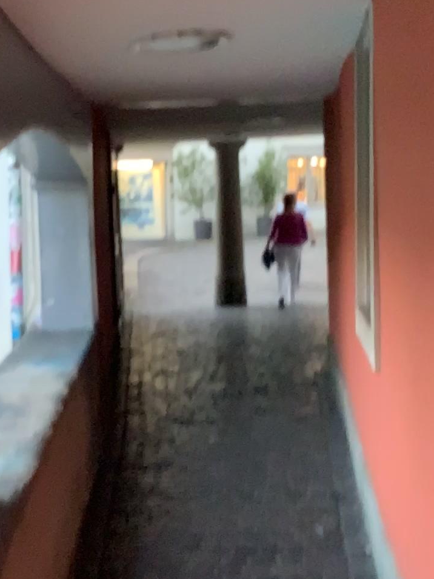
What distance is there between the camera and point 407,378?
2611mm

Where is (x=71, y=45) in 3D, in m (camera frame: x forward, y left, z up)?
(3.61, 0.55, 0.91)

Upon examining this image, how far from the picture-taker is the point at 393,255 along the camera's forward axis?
254 cm

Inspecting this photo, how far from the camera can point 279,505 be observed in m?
4.21

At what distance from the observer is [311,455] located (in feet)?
16.2

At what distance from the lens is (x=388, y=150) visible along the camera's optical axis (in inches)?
99.0

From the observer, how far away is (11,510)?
8.04ft

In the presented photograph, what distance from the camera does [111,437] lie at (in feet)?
16.1

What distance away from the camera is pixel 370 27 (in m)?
2.95

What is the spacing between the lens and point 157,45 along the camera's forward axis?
3751 mm
